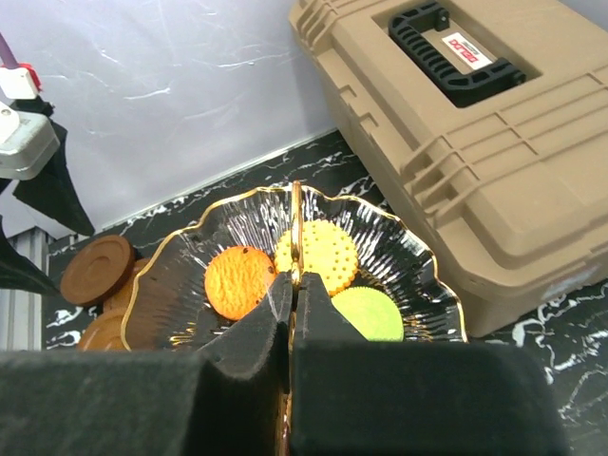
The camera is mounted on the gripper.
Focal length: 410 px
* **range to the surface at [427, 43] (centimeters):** 38.5
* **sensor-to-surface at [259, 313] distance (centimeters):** 10.0
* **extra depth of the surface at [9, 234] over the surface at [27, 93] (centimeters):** 38.3
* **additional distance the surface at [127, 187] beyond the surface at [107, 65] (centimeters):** 14.5
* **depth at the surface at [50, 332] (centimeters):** 55.8
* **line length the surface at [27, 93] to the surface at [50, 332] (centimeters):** 39.5
